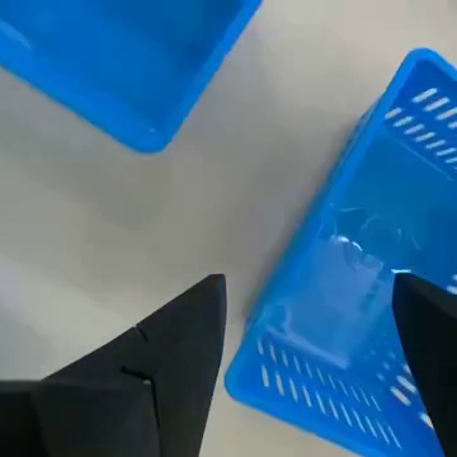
Operator: tool tip to the blue basket @ column 437, row 240, distance please
[A] 0.136 m
[B] 0.247 m
Robot: A
